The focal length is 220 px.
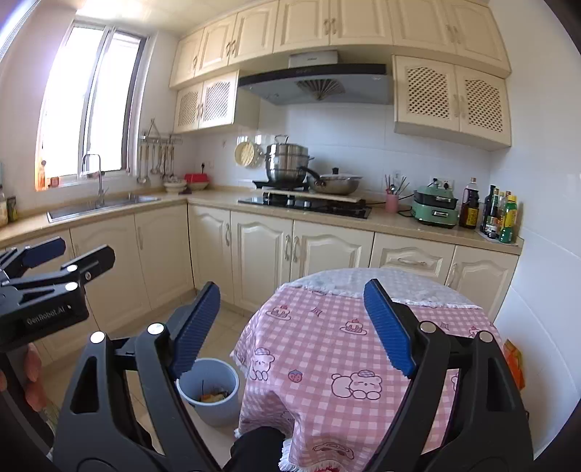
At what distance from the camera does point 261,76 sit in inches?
44.48

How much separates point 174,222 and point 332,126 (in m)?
1.308

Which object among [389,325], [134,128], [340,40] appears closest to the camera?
[389,325]

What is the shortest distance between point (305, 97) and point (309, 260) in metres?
1.147

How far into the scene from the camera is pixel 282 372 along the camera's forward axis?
0.962ft

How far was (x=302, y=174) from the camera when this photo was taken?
1.429 meters

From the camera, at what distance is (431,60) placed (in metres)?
0.856

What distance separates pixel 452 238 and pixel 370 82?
913mm

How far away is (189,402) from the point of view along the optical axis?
1.776ft

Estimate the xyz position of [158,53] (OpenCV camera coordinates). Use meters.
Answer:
(-1.228, -1.571, 1.328)

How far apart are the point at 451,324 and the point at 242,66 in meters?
1.843

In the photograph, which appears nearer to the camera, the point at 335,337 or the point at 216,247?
the point at 335,337

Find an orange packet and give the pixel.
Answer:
[515,363]

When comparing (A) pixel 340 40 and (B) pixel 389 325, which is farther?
(A) pixel 340 40

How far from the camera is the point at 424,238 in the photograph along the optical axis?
89.2 centimetres

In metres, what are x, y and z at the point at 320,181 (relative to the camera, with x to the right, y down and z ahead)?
(0.157, -0.233, 1.208)

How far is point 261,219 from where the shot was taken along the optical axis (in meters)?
1.228

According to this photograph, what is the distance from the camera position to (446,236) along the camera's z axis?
2.774 ft
